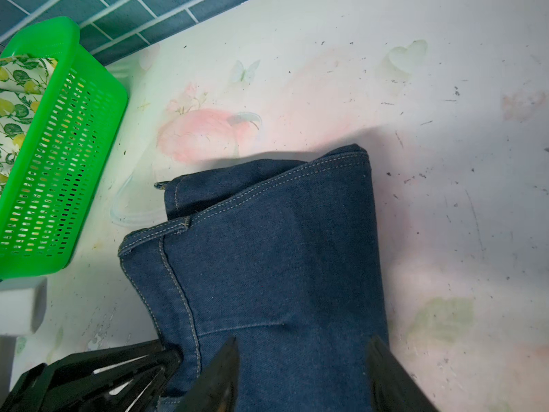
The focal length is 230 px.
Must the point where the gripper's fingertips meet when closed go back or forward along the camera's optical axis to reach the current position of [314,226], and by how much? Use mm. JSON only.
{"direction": "forward", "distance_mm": 79}

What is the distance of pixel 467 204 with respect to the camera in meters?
0.16

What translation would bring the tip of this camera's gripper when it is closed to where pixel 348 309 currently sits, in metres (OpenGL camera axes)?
(0.044, -0.015, -0.066)

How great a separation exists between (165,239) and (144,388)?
0.363 ft

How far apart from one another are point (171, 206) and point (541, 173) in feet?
1.00

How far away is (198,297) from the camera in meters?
0.20

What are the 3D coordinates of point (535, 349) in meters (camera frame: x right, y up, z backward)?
(0.169, -0.087, -0.128)

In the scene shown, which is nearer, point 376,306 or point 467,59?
point 376,306

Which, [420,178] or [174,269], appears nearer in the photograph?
[420,178]

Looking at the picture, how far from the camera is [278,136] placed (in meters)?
0.27

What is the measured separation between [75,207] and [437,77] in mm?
500

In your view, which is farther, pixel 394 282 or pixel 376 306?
pixel 394 282

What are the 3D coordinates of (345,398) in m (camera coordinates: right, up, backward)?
(0.051, -0.128, -0.156)

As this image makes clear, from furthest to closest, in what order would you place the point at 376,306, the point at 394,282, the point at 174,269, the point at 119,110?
the point at 119,110 → the point at 174,269 → the point at 394,282 → the point at 376,306

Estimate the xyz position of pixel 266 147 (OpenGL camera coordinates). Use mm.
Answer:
(-7, 62, -270)

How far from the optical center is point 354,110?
0.23 m

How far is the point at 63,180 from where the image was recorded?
0.36 meters

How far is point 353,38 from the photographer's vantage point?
249 millimetres

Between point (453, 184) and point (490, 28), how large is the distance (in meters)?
0.14

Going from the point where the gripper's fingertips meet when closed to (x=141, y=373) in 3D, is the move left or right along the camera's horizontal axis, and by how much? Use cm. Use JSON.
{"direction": "left", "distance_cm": 10.8}

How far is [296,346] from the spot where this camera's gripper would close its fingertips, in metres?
0.09

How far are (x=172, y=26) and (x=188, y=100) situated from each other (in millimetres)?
189

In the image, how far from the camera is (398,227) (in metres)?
0.18

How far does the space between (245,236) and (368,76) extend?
191mm

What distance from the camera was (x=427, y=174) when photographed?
18.3cm

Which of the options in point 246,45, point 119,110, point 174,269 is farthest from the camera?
point 119,110

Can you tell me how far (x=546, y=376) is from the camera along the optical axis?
0.12 m
